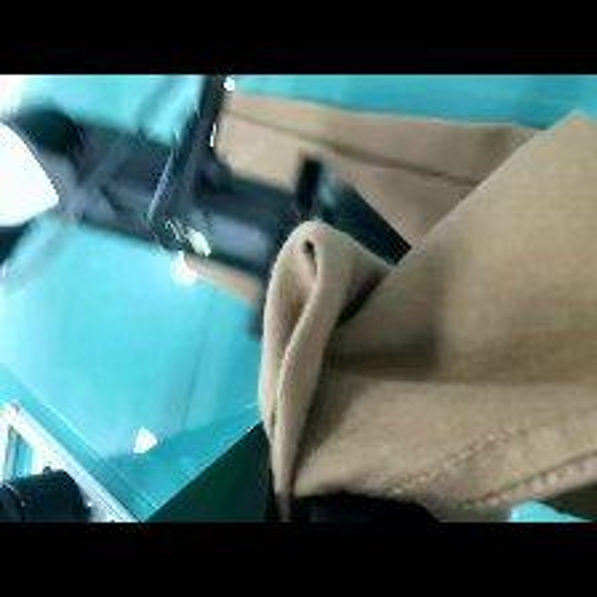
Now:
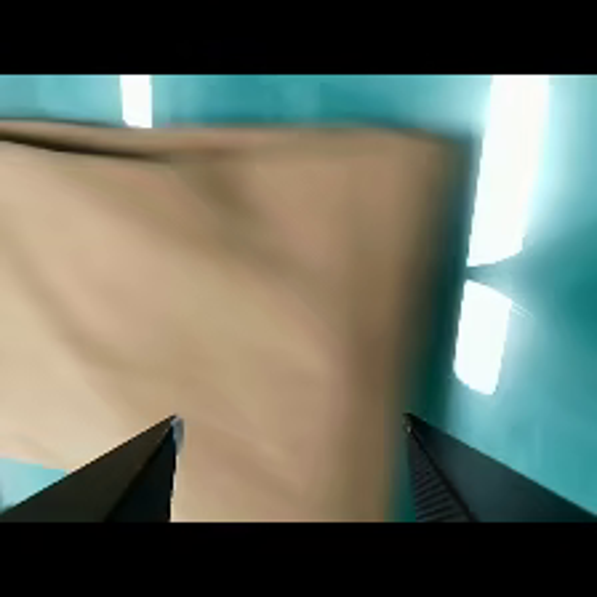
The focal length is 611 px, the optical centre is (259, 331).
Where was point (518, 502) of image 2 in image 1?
on the gripper
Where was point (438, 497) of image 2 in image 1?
on the gripper
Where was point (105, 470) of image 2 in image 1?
on the gripper
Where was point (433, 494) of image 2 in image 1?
on the gripper
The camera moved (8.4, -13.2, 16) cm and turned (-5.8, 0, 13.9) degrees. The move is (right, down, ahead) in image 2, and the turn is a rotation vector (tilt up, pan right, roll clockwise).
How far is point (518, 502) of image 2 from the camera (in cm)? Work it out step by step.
In image 1: it moves with the camera, so can't triangulate
Depth ≈ 11.2 cm
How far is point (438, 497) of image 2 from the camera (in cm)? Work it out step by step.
In image 1: it moves with the camera, so can't triangulate
Depth ≈ 13.8 cm
